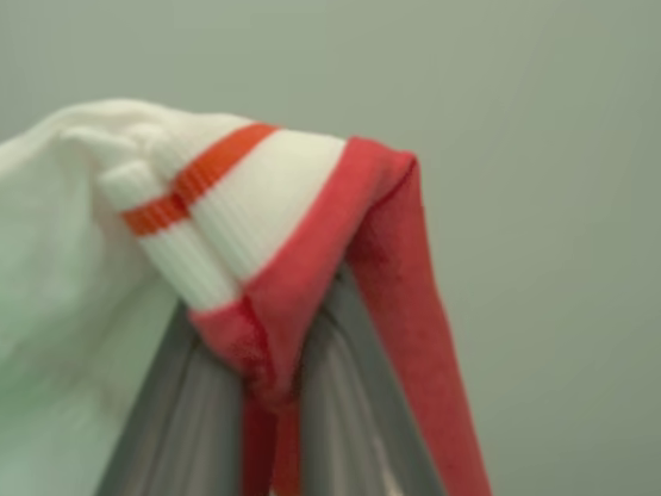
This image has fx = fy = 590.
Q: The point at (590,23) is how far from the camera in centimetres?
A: 46.8 centimeters, roughly.
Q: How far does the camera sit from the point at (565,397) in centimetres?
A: Depth: 57.2 centimeters.
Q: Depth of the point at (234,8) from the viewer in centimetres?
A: The point at (234,8) sits about 49.3 centimeters away.
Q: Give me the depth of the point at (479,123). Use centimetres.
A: The camera is 51.0 centimeters from the point at (479,123).
